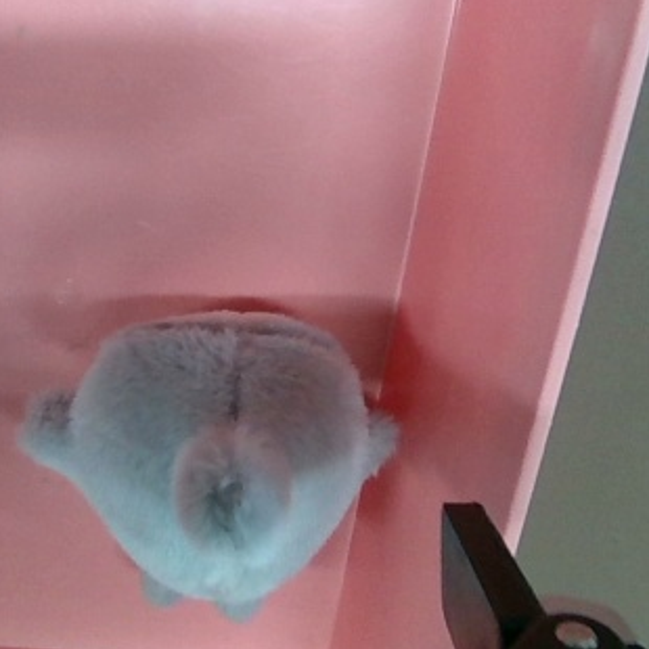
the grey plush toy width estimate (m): 0.081
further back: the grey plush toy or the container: container
